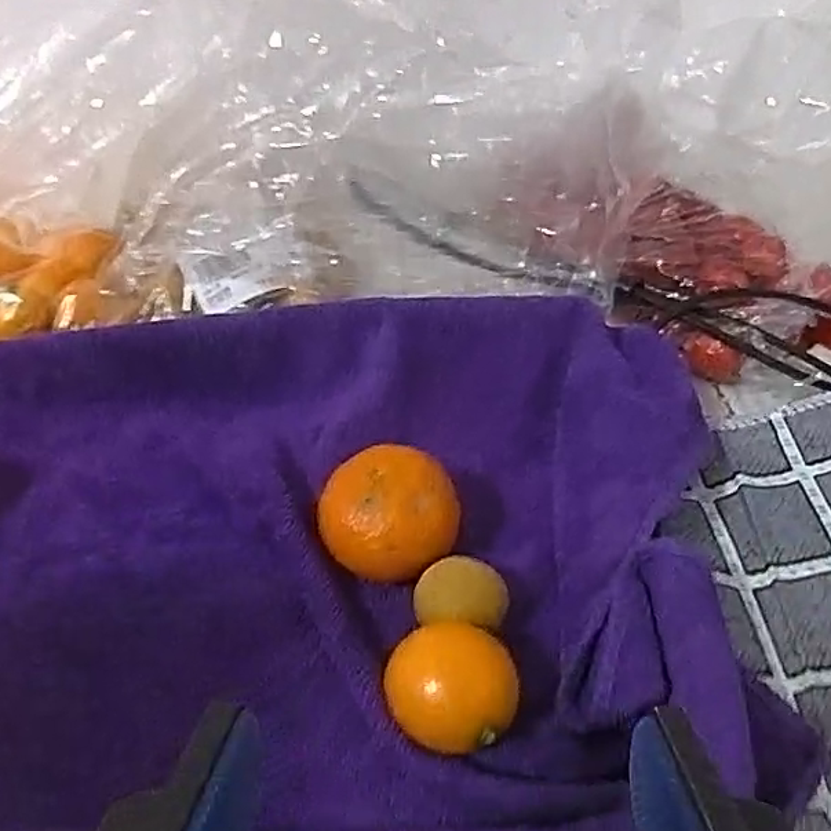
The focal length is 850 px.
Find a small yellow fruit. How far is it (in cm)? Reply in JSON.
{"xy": [456, 587], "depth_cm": 23.4}
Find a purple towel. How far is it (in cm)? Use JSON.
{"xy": [135, 568], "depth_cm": 26.4}
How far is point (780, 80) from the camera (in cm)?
35.5
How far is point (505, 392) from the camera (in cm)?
29.8
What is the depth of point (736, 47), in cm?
38.2
